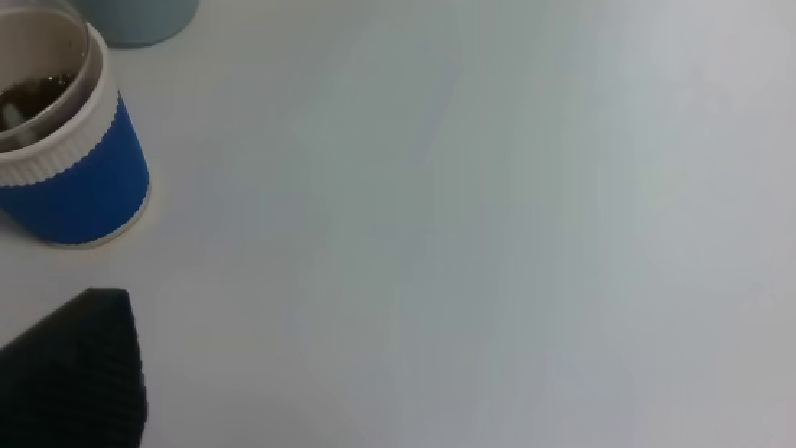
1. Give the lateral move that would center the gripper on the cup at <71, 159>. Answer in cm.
15.0 left
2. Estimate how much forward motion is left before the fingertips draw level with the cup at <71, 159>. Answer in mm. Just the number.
206
